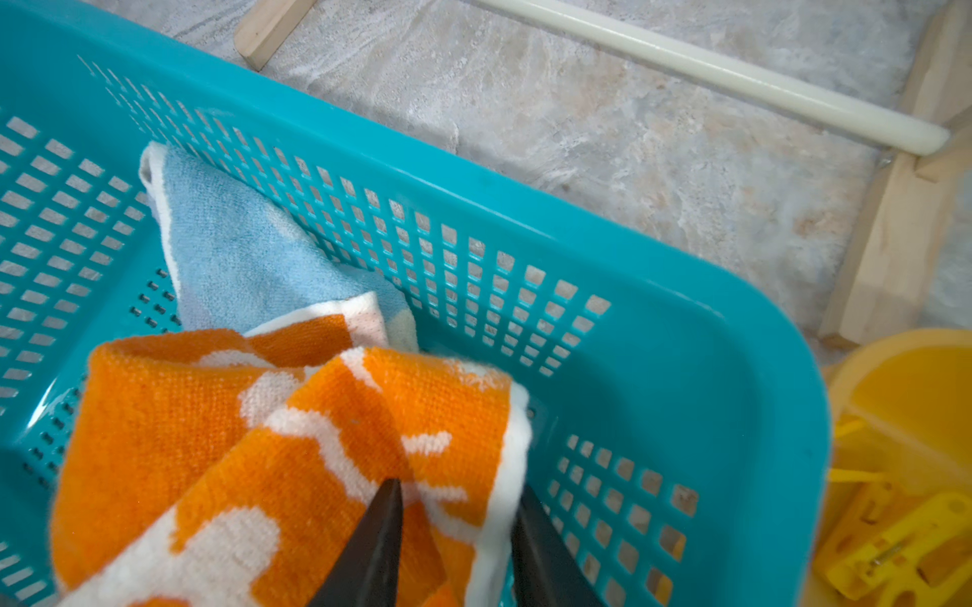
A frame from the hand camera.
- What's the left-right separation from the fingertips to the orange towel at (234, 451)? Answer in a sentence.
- The side-to-side move that centers the gripper on the orange towel at (234, 451) is 61 millimeters to the left.
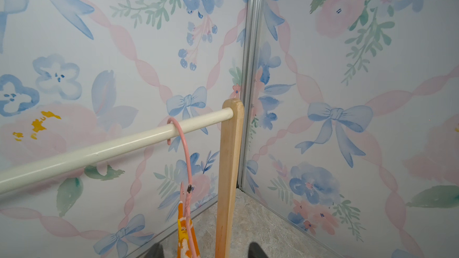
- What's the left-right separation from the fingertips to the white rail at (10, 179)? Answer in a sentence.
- The side-to-side move that centers the gripper on the white rail at (10, 179) is 123 millimeters to the left.
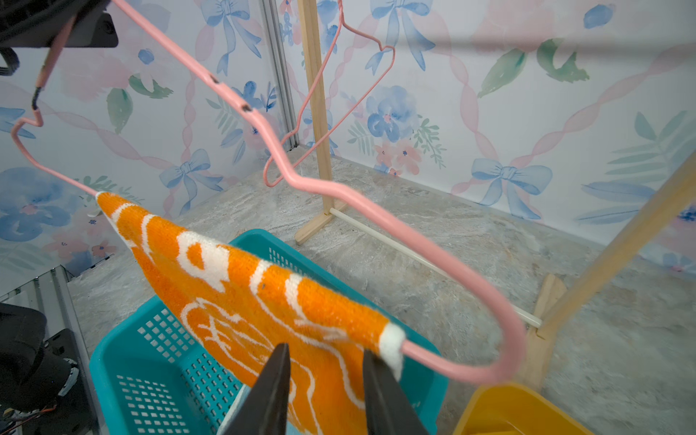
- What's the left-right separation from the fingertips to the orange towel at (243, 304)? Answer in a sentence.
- The side-to-side move that centers the gripper on the orange towel at (243, 304) is 46 millimeters to the left.
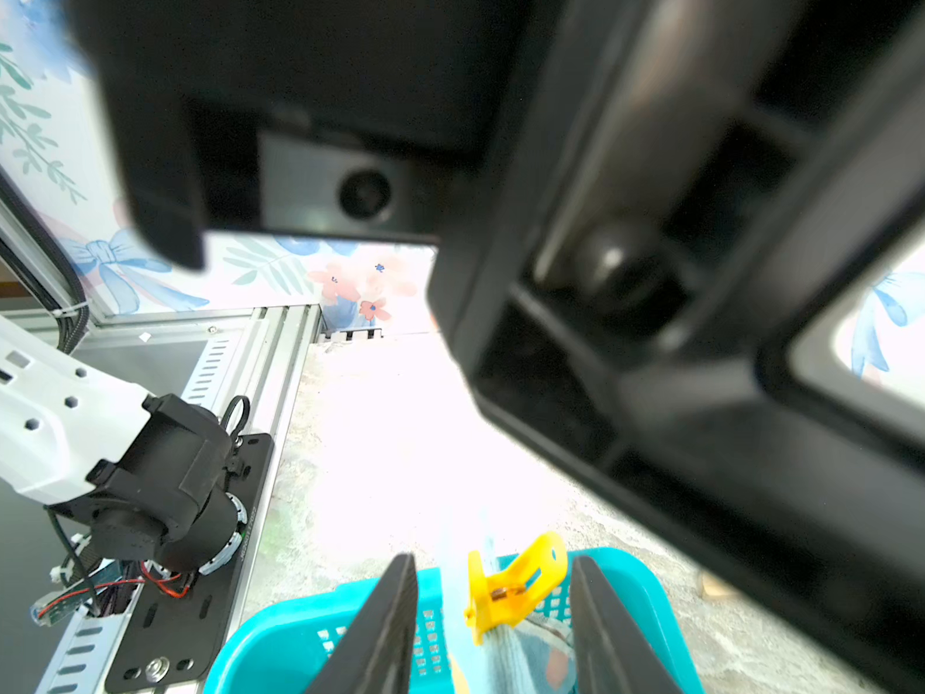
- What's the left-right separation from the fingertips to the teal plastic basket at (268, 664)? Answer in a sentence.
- The side-to-side move that centers the gripper on the teal plastic basket at (268, 664) is 139 millimeters to the left.
